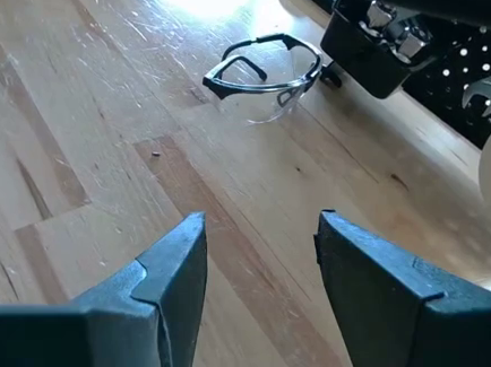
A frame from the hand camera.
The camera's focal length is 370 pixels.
[INFO] planar TCP move to the small black box at (x=377, y=44) (inches; use signs: + is left and down): -4.4, -1.7
[INFO] the small black box at (x=377, y=44) along-axis distance ahead of gripper (inches): 8.9
